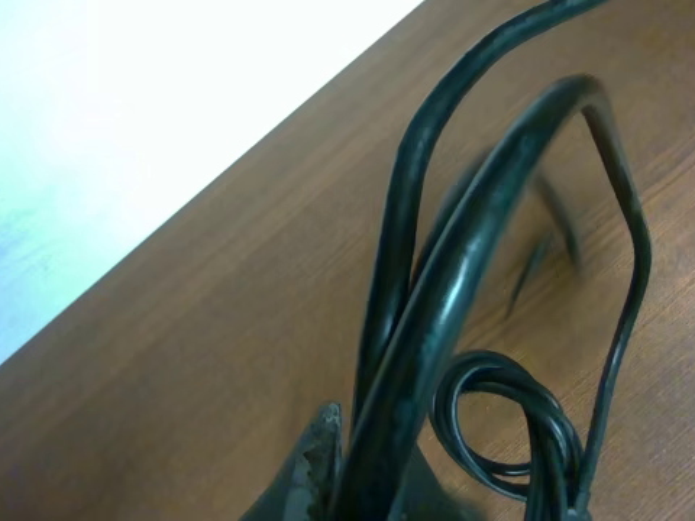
(1) Not the pixel distance, the real one: how far is the point at column 575, row 154 from the point at column 672, row 339, in inches? Reply in plain English.
Solution: About 7.9 in apart.
(2) For the log: distance between the point at column 217, row 223 and the point at column 403, row 64, in inches? Reply in plain English.
Solution: Best guess: 12.5 in.
(3) What's the range from the camera to the point at column 217, row 223, in inches? Reply in plain English.
Solution: Depth: 24.0 in.
(4) Distance between the point at column 38, row 348 and the point at column 300, row 353 please
Measure in inches. Reply in plain English.
Solution: I get 15.4 in.
(5) How far does the point at column 300, row 353 lie from the point of view of this shot, in inches? Reply in plain English.
Solution: The camera is 19.0 in from the point at column 300, row 353.
(6) What depth would a depth sensor at the camera report for the point at column 575, row 154, in inches? Reply in plain English.
Solution: About 18.2 in.
(7) Is the point at column 437, row 165 more distant from the camera than 13 in?
Solution: Yes
(8) Estimate the camera's range to the point at column 403, row 64. Measure in inches. Reply in plain English.
Solution: Maybe 24.1 in.
